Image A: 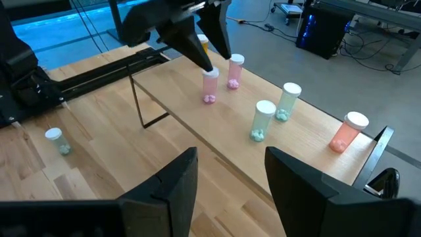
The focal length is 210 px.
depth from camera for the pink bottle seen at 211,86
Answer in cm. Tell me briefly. Estimated at 35.6cm.
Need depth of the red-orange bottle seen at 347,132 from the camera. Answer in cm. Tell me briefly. Somewhere near 29.0cm.
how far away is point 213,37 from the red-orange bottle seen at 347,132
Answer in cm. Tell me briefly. That's roughly 25.7cm.
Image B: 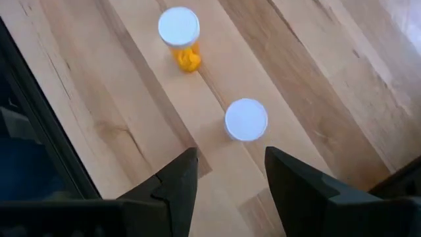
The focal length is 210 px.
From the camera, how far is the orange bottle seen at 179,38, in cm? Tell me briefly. 13.5cm from the camera.
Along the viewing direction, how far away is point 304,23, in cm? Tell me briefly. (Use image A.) I'd estimate 252.4cm.
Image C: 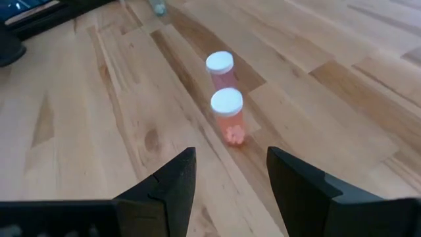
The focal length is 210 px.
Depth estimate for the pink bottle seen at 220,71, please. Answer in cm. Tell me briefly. The depth is 20.2cm.
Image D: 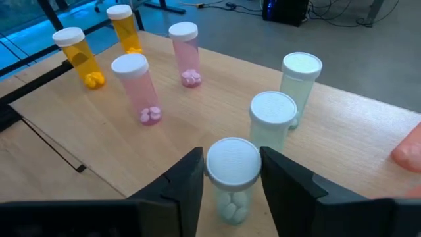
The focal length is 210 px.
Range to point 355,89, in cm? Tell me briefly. Its depth is about 165.0cm.
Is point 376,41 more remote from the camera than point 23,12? No.
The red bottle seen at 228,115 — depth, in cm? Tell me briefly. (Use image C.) Somewhere near 17.3cm.
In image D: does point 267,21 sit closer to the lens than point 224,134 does No.
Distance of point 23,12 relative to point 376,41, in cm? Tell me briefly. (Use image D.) Estimated: 407.8cm.
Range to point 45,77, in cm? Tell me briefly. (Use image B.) Close to 19.5cm.
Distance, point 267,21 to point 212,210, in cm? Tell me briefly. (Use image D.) I'd say 271.7cm.
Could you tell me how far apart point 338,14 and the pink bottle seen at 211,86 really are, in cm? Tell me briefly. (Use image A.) That's roughly 253.9cm.
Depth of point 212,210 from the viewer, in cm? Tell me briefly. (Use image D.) Maybe 14.3cm.
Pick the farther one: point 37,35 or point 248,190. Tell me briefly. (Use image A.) Point 37,35 is deeper.
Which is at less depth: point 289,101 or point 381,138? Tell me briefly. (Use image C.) Point 381,138 is the nearer one.
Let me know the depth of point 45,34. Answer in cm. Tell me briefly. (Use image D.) Depth: 255.2cm.
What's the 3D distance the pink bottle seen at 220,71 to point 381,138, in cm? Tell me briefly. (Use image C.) Best guess: 16.0cm.
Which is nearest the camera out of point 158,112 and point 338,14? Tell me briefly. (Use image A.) Point 158,112 is closer to the camera.
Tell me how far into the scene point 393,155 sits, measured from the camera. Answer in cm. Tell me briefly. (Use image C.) It's about 18.3cm away.
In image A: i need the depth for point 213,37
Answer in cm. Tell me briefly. Its depth is about 37.0cm.
